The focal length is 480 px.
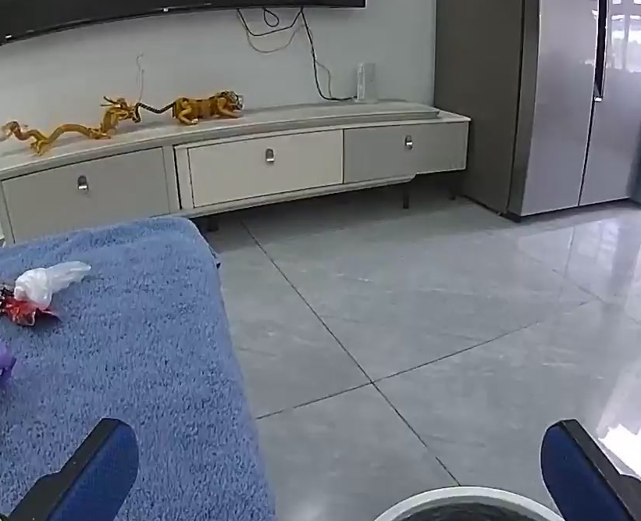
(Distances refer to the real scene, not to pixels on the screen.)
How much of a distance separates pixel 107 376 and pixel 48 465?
0.087 meters

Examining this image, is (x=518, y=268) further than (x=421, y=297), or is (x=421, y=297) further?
(x=518, y=268)

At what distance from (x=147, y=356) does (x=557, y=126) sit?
5.909 ft

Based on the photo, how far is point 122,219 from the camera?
58.90 inches

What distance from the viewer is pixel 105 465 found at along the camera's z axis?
9.0cm

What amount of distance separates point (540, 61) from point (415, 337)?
3.715 feet

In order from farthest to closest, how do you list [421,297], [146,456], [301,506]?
[421,297]
[301,506]
[146,456]

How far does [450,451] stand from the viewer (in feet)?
2.681

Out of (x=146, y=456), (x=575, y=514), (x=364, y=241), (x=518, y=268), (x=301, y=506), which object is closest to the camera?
(x=575, y=514)

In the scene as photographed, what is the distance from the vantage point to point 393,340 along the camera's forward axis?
114.0 centimetres

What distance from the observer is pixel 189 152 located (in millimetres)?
1508

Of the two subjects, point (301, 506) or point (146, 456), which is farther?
point (301, 506)

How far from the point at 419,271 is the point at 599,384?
65.6cm

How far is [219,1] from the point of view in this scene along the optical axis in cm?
153.3

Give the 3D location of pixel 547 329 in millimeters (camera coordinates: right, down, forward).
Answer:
(598, 177, 1160)

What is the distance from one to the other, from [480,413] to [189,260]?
70.0 centimetres

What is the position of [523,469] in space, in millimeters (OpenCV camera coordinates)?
(370, 379, 765)

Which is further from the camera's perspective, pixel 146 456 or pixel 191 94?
pixel 191 94

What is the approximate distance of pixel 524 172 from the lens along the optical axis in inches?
67.42

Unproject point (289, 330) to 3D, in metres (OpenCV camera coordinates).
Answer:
(-0.078, 0.174, 1.187)

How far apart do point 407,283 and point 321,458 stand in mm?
690

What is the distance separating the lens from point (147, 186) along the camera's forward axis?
148.9cm

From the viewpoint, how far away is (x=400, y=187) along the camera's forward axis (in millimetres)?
2127
